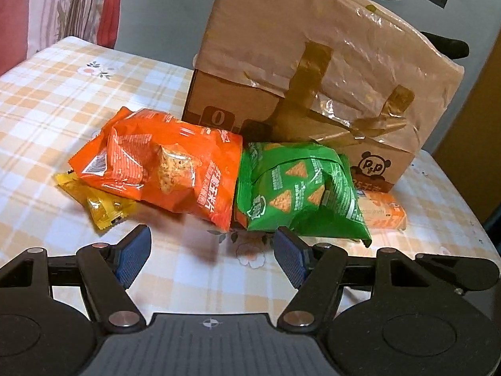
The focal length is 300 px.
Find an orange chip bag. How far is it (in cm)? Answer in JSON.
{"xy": [179, 166], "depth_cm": 22.2}
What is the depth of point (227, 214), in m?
0.224
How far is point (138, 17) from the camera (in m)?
1.088
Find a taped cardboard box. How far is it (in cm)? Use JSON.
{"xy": [298, 59], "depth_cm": 27.1}
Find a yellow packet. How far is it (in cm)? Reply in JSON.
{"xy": [106, 208], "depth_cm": 22.6}
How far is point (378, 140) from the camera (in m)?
0.303
